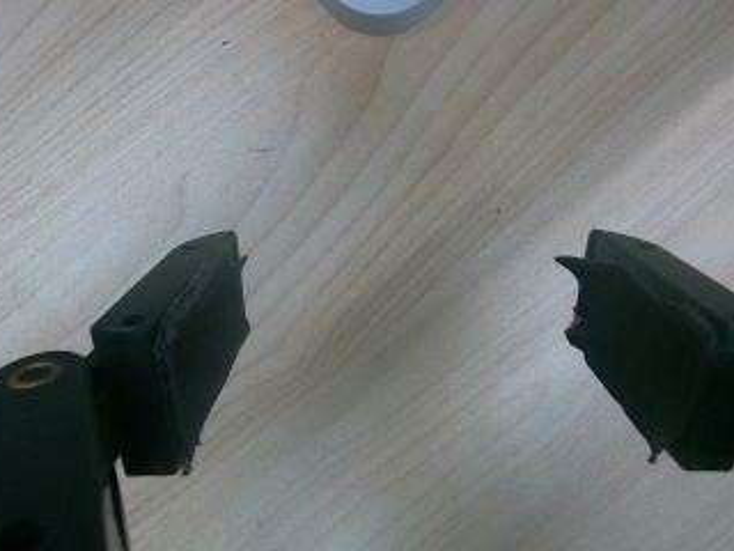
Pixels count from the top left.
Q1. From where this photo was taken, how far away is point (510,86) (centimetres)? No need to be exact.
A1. 17 cm

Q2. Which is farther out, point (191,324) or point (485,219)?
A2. point (485,219)

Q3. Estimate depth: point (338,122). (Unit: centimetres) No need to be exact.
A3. 17 cm

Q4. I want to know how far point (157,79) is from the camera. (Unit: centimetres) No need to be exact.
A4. 18 cm

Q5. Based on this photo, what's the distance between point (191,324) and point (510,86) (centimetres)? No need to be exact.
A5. 14 cm

